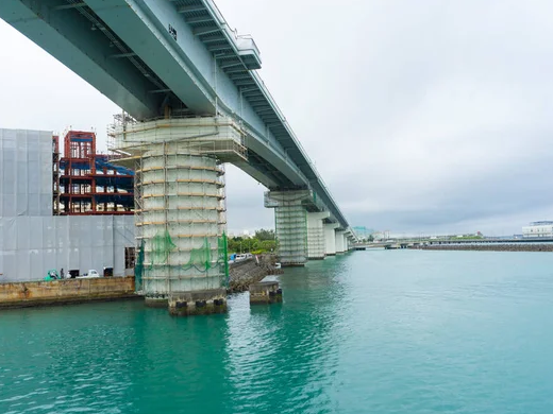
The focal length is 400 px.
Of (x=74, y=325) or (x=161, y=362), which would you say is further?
(x=74, y=325)

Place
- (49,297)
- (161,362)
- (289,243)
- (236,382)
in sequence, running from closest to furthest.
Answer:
(236,382) < (161,362) < (49,297) < (289,243)

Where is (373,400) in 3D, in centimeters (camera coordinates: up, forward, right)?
(-648, 1342, 325)

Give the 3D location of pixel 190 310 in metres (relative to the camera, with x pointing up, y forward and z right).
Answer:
(-7.20, 28.04, -5.95)

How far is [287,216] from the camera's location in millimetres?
78977

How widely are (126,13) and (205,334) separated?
16.6m

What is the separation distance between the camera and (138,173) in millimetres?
32476

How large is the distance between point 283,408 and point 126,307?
22.5 metres

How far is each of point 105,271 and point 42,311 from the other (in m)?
7.71

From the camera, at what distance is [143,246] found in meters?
31.0

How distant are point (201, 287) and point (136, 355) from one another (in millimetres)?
10991

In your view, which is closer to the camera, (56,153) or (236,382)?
(236,382)

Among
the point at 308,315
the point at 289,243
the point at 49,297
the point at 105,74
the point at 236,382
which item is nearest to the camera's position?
the point at 236,382

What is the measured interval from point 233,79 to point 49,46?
47.0ft

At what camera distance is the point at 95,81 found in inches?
946

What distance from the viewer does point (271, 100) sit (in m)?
37.7

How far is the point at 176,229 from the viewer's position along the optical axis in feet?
97.4

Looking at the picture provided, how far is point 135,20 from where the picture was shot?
59.0ft

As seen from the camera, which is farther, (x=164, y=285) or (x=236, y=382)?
(x=164, y=285)

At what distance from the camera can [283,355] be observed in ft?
61.0

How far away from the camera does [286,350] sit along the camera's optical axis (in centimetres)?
1932

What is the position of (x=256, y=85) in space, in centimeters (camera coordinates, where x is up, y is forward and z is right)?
(994, 3304, -161)

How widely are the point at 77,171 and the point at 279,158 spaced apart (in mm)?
41399
